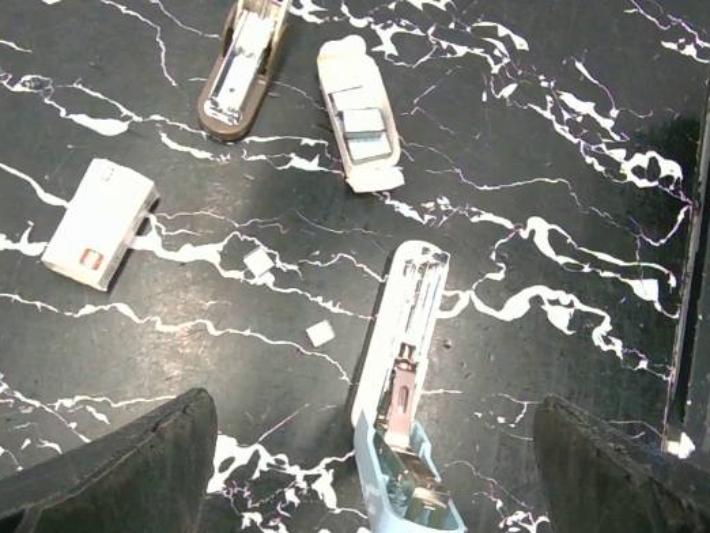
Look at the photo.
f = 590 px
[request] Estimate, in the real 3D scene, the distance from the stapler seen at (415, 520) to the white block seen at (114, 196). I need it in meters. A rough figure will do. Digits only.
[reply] 0.20
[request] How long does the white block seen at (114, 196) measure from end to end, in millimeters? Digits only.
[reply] 56
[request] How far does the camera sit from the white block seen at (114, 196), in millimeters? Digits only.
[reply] 266
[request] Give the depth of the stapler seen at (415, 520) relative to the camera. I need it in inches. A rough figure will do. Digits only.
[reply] 7
